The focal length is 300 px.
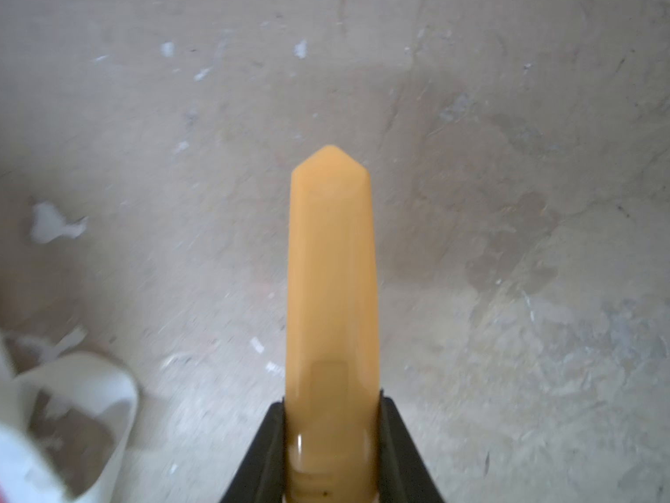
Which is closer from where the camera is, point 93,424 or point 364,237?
point 364,237

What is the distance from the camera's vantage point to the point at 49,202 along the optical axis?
0.158 meters

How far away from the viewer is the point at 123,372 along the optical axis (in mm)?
164

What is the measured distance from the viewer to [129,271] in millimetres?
161

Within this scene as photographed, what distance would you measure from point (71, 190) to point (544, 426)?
290mm

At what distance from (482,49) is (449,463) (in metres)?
0.211

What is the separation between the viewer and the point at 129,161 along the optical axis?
158 millimetres

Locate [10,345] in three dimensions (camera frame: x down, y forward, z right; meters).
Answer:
(0.050, 0.162, -0.186)

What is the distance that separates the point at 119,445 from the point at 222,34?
0.726 feet

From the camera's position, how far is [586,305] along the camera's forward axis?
16.7 cm

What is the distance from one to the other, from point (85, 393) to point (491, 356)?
231 millimetres

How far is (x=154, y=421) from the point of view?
0.546 feet

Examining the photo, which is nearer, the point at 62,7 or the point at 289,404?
the point at 289,404

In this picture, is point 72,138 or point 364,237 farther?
point 72,138

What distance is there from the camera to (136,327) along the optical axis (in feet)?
0.535

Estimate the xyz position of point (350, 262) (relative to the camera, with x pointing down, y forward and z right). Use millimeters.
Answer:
(3, 85, 4)

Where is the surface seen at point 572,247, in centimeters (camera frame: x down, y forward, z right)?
(-0.2, 16.5, 12.8)

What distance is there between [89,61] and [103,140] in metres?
0.040

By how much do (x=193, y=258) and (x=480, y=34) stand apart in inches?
7.47

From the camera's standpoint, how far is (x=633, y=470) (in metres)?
0.173

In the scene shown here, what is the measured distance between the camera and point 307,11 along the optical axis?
0.155m
